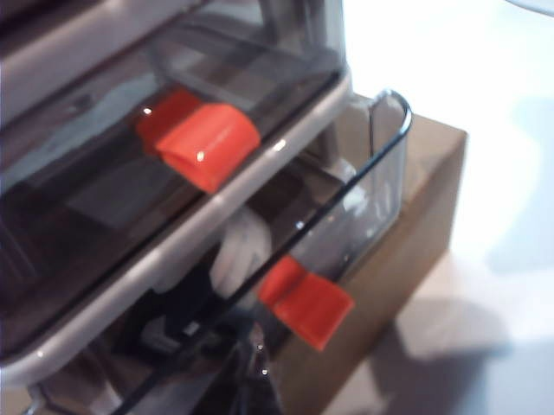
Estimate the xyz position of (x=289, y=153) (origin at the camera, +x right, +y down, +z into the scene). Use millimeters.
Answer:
(2, -17, 120)

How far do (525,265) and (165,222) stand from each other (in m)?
0.211

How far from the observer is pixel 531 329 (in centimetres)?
20.5

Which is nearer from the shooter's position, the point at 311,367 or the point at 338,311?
the point at 338,311

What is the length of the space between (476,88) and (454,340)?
0.730 ft

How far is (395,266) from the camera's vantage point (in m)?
0.187

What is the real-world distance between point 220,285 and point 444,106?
0.911 feet

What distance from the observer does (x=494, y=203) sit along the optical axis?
0.258m

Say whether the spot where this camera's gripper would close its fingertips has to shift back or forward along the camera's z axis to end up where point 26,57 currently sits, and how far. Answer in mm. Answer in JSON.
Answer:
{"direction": "back", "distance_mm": 20}

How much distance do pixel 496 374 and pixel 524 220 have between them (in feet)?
0.328

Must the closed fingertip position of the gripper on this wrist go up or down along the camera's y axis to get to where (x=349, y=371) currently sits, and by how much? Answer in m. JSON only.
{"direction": "down", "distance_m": 0.047}

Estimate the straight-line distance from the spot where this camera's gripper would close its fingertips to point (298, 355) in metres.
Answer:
0.064

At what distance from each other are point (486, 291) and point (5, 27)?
0.780 feet

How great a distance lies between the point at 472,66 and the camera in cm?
35.3

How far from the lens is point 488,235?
0.802ft

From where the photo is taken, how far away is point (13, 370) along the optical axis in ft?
0.297

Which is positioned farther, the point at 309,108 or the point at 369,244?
the point at 369,244

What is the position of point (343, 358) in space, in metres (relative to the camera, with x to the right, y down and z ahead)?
(0.029, 0.073, 0.192)

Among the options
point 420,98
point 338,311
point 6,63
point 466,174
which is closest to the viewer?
point 6,63

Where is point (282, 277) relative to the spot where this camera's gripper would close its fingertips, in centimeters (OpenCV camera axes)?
(0.9, -1.6, 2.7)

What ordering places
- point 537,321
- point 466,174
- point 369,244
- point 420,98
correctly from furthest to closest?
point 420,98 > point 466,174 > point 537,321 > point 369,244

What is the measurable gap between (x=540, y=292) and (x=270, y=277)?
0.174 m

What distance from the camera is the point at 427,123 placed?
18.7 centimetres

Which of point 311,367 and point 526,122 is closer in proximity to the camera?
point 311,367

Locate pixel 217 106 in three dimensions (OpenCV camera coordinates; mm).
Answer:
(-17, -25, 98)

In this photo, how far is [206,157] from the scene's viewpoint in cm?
9.2

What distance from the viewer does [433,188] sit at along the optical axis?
175 millimetres
